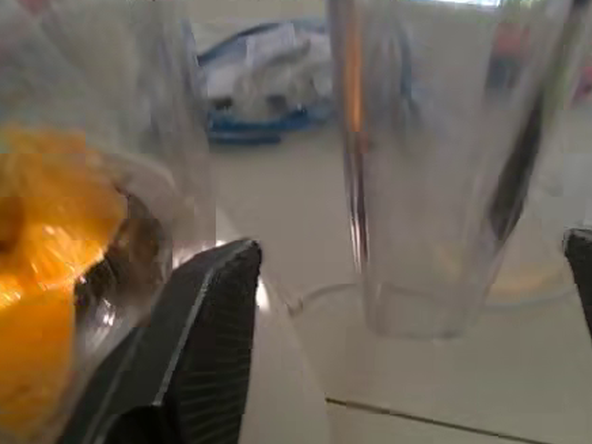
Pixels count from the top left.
Estimate the distance that separates pixel (433, 394) and pixel (223, 260).
Options: 9.8 cm | 20.6 cm
Answer: 20.6 cm
Of pixel (114, 361) and pixel (223, 260), which one is farther from the camera?
Options: pixel (114, 361) | pixel (223, 260)
Answer: pixel (223, 260)
how far is pixel (217, 94) from pixel (114, 361) in real life
Options: 69.3 cm | 33.2 cm
Answer: 33.2 cm
Would pixel (232, 304) be farther from the viewpoint than pixel (406, 395)?
Options: No | Yes
Answer: No
Depth to pixel (433, 394), please.
Options: 25.9 cm | 3.4 cm | 6.6 cm | 13.1 cm
Answer: 25.9 cm
Find the distance between pixel (422, 395) and the camera.
Options: 78.0 cm | 26.0 cm | 45.0 cm | 15.0 cm
Answer: 26.0 cm
